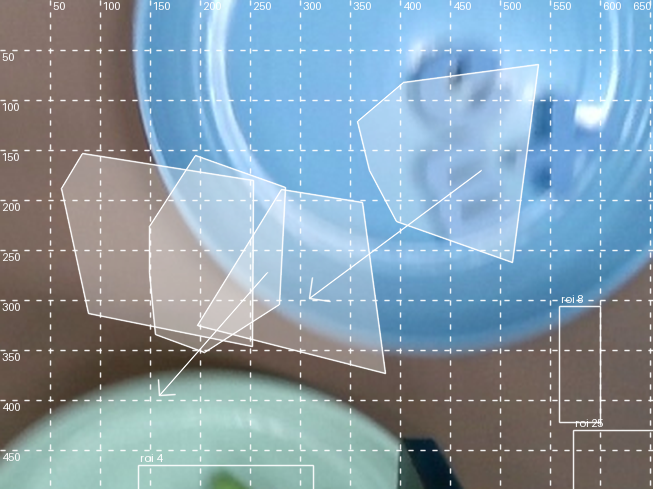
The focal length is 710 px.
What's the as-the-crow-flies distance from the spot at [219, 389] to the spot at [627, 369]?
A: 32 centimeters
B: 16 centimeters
B: 16 centimeters
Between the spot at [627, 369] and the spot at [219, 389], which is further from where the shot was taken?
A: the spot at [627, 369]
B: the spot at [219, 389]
A: the spot at [627, 369]
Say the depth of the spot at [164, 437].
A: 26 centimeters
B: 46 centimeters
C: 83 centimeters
A: 26 centimeters
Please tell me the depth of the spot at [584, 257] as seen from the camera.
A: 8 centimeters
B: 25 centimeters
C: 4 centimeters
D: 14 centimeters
B: 25 centimeters
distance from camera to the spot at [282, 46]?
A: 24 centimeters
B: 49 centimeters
A: 24 centimeters
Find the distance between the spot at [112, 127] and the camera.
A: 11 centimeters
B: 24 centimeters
B: 24 centimeters
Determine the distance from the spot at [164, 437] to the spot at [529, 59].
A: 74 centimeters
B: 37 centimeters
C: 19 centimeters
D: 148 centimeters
C: 19 centimeters
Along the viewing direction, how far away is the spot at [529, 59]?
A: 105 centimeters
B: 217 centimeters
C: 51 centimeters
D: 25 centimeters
D: 25 centimeters
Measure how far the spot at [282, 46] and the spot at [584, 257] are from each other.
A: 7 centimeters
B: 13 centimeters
B: 13 centimeters
